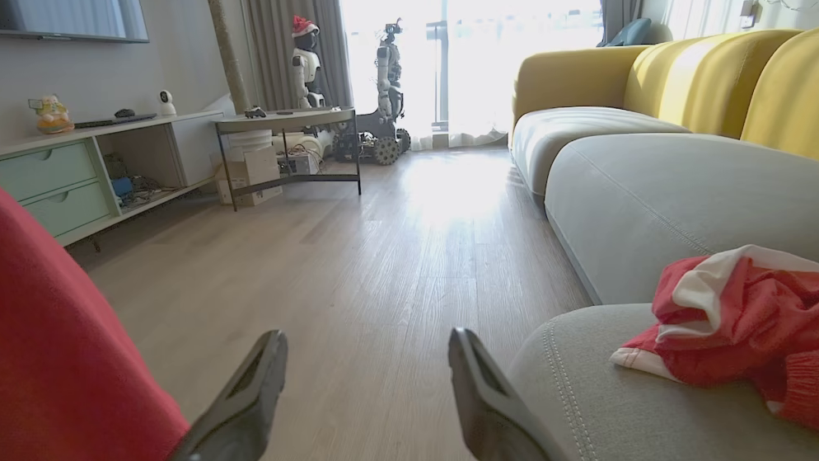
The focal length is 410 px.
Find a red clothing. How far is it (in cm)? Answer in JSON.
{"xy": [773, 320], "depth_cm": 25.7}
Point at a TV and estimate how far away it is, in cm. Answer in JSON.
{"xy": [44, 9], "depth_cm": 171.1}
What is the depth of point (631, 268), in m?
0.77
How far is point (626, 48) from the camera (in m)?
2.29
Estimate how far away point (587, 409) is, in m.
0.34
